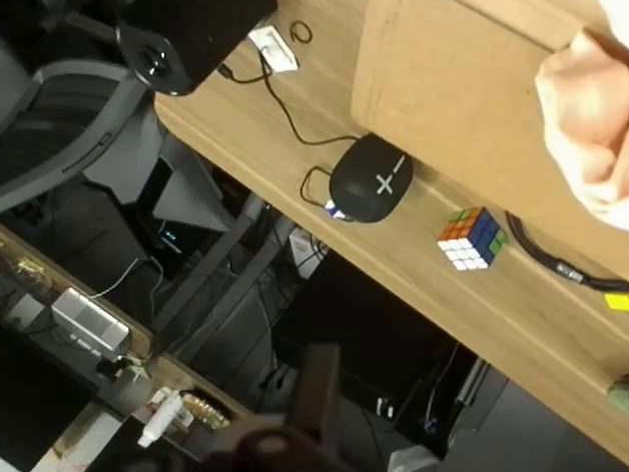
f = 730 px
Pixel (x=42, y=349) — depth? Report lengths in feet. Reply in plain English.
9.8 feet.
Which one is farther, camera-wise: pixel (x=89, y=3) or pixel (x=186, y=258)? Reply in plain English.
Pixel (x=186, y=258), I'd say.
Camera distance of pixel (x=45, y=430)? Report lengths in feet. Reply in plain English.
Approximately 9.4 feet.
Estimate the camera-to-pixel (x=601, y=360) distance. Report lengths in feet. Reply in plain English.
Estimated at 3.6 feet.
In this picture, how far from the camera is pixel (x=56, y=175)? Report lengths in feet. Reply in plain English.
Depth: 5.7 feet.
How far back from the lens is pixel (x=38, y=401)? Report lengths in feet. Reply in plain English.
Its depth is about 9.5 feet.
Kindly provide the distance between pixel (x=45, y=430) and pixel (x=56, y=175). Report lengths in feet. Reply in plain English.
Best guess: 4.9 feet.
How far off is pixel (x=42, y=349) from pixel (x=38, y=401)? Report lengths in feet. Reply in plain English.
It's about 0.7 feet.
